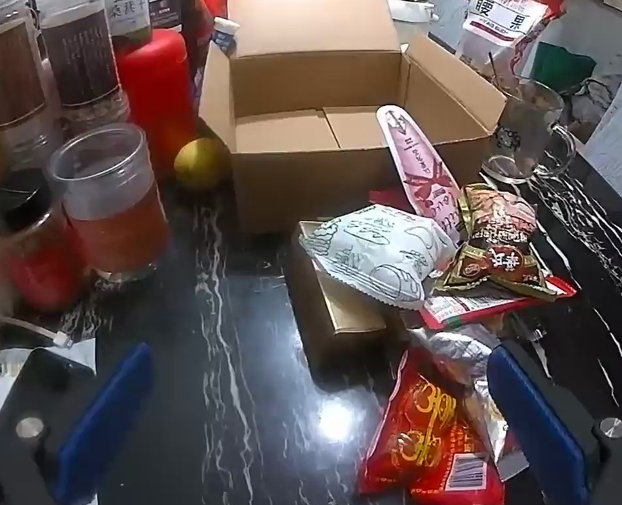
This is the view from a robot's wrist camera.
The estimated depth of the spot at pixel 184,356 from the camera is 277 millimetres.
Relative to the camera, the spot at pixel 321,26 sits at a depth of 476 millimetres.
From the lens, the spot at pixel 146,167 is about 284 millimetres away.
As the crow flies, the spot at pixel 567,55 to the spot at pixel 590,206 is 2048 millimetres.
The estimated depth of the spot at pixel 590,206 from the camera is 403 millimetres.
Comparing the spot at pixel 567,55 with the spot at pixel 499,360, the object at greater depth is the spot at pixel 567,55.
The camera is separated from the spot at pixel 270,396 by 259 millimetres.
